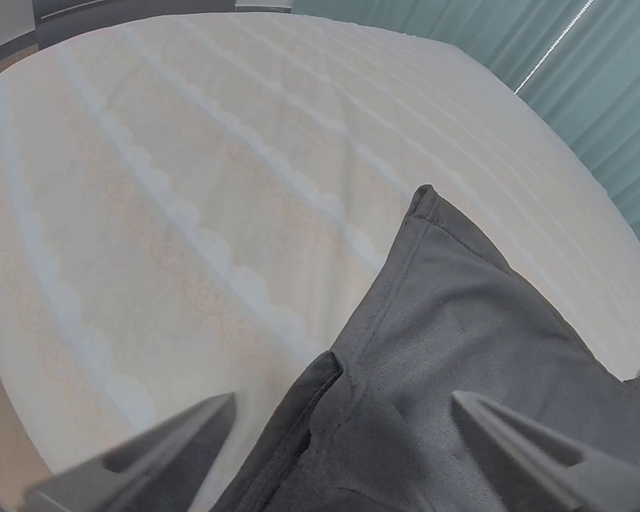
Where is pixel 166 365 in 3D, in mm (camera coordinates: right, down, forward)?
(-70, 48, 107)

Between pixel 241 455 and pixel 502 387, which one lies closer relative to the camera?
pixel 241 455

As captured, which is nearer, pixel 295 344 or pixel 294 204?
pixel 295 344

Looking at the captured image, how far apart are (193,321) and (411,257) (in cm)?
13.6

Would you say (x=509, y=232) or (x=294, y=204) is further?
(x=509, y=232)

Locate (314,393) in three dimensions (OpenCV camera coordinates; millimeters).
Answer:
(-3, 62, 113)

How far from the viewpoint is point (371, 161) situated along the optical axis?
22.0cm

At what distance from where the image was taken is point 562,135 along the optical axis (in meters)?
0.969

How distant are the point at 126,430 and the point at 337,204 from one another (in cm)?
17.3

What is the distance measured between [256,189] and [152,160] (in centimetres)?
7.2

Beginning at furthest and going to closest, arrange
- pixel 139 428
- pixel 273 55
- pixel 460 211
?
pixel 273 55, pixel 460 211, pixel 139 428

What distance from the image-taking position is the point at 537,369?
6.24 inches

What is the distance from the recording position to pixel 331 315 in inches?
5.60

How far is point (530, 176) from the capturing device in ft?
1.179

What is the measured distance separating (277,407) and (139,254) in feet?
0.335

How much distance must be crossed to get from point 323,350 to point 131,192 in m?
0.143

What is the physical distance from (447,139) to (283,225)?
261 millimetres

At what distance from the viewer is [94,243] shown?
12.0 centimetres

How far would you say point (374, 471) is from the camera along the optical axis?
0.099 metres

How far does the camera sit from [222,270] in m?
0.137

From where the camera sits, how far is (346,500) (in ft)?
0.294

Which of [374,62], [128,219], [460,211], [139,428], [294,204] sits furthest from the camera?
[374,62]

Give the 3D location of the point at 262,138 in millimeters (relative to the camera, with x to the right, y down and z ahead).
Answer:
(-45, -89, 195)
